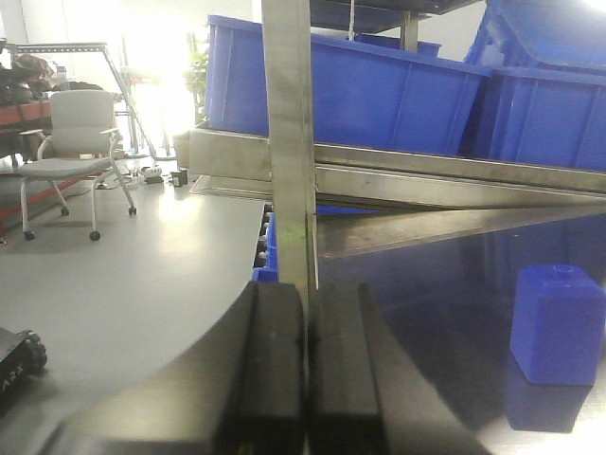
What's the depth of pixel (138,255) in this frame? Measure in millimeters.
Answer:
The range from the camera to pixel (138,255) is 2367 mm.
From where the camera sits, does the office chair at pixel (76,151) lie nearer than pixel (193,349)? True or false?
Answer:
False
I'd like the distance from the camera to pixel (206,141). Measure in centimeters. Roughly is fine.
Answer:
Pixel (206,141) lies at roughly 71 cm from the camera.
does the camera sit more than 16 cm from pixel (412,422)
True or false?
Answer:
False
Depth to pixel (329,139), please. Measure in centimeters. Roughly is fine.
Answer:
From where the picture was taken, pixel (329,139) is about 80 cm away.
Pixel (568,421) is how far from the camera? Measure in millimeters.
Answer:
From the lens, pixel (568,421) is about 291 mm away.
